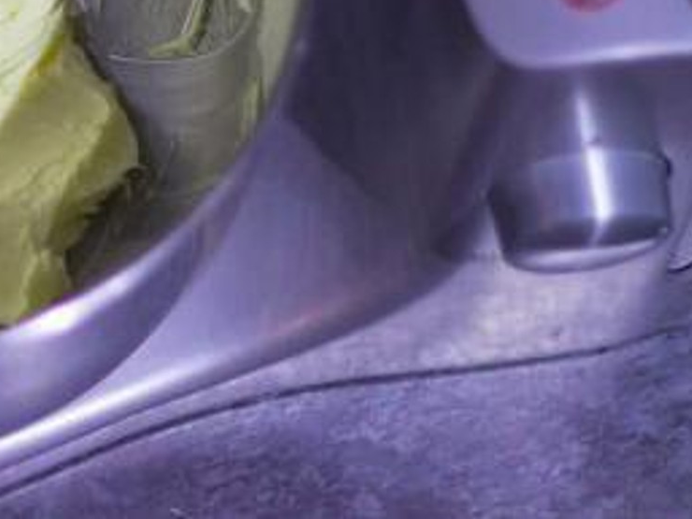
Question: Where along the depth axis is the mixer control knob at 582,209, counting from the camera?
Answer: 80.2 cm

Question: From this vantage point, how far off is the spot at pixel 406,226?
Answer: 85.1 cm

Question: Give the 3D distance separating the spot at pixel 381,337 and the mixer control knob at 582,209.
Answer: 10.4 cm

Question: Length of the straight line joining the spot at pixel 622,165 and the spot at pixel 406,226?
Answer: 6.9 cm

